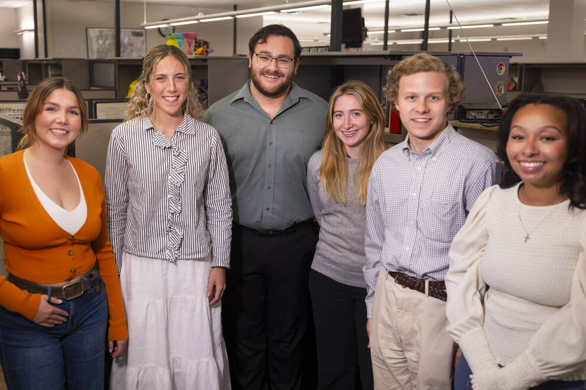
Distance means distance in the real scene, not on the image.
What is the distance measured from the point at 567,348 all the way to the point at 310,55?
96.6 inches

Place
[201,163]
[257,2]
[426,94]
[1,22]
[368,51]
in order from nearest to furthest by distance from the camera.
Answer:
1. [426,94]
2. [201,163]
3. [368,51]
4. [257,2]
5. [1,22]

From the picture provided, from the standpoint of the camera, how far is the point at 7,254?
153cm

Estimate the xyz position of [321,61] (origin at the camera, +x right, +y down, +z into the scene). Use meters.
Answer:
(0.17, -0.79, 3.32)

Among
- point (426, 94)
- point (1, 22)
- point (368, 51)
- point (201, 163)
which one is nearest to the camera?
point (426, 94)

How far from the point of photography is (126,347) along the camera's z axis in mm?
1899

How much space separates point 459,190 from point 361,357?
72cm

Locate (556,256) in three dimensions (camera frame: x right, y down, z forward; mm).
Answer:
(532, 125, 1160)

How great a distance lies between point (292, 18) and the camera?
14.6m

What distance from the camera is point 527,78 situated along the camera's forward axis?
693 cm

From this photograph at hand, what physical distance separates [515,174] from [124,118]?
1321 mm

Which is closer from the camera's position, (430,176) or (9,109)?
(430,176)

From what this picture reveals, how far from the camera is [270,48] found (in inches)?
82.5

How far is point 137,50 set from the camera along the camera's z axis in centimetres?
1285

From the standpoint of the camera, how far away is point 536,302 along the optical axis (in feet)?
3.93

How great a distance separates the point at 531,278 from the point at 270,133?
1.19m

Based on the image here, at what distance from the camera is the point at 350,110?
189 cm

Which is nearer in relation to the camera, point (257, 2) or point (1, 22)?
point (257, 2)

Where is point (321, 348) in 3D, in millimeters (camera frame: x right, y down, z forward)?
(101, 546, 2018)

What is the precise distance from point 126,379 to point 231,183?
805 mm

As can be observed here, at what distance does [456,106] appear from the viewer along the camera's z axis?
5.49 feet

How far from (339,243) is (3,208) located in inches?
41.1

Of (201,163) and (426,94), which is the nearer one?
(426,94)
